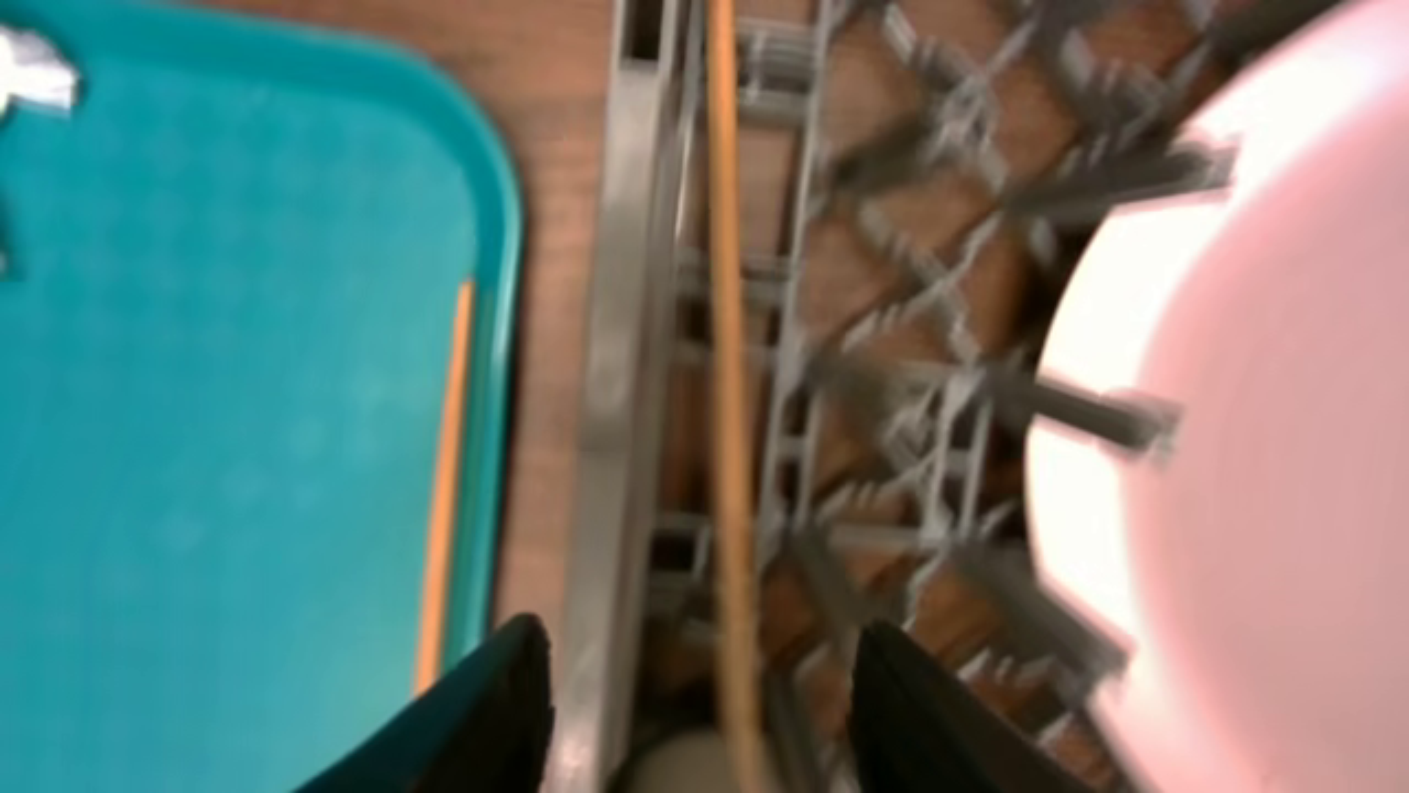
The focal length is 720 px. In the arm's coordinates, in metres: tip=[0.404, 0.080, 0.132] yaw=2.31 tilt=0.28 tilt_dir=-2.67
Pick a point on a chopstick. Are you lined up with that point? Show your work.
Chopstick: pixel (456, 384)
Spot straight below the gripper: (669, 446)
Error right in the picture ≈ -0.064 m
Error up in the picture ≈ 0.017 m
Picture right, in the arm's axes = (cos(yaw), sin(yaw)) = (cos(2.31), sin(2.31)) = (-0.674, 0.739)
Picture up, in the arm's axes = (-sin(yaw), cos(yaw)) = (-0.739, -0.674)
Move = error right * picture right + error up * picture up = -0.064 * (-0.674, 0.739) + 0.017 * (-0.739, -0.674) = (0.031, -0.059) m
Target = tip + move = (0.404, 0.080) + (0.031, -0.059) = (0.435, 0.021) m
Length of the move = sqrt(0.031^2 + (-0.059)^2) = 0.067 m
Lined up (within 0.02 m)? 0.067 >= 0.02, so no
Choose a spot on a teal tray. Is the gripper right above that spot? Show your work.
Teal tray: pixel (260, 205)
Spot straight below the gripper: (669, 446)
Error right in the picture ≈ -0.120 m
Error up in the picture ≈ 0.070 m
Picture right, in the arm's axes = (cos(yaw), sin(yaw)) = (cos(2.31), sin(2.31)) = (-0.674, 0.739)
Picture up, in the arm's axes = (-sin(yaw), cos(yaw)) = (-0.739, -0.674)
Move = error right * picture right + error up * picture up = -0.120 * (-0.674, 0.739) + 0.070 * (-0.739, -0.674) = (0.029, -0.136) m
Target = tip + move = (0.404, 0.080) + (0.029, -0.136) = (0.433, -0.056) m
Length of the move = sqrt(0.029^2 + (-0.136)^2) = 0.139 m
Lined up (within 0.02 m)? 0.139 >= 0.02, so no
